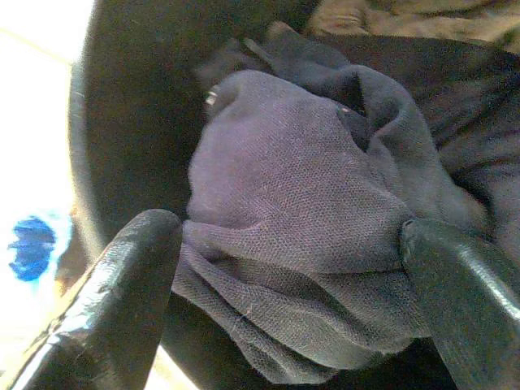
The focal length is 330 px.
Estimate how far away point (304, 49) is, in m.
0.235
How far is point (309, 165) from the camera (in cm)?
10.9
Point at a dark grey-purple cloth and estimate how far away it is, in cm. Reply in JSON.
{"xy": [307, 180], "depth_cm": 10.6}
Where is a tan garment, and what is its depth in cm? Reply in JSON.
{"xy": [486, 23], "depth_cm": 21.4}
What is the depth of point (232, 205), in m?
0.122
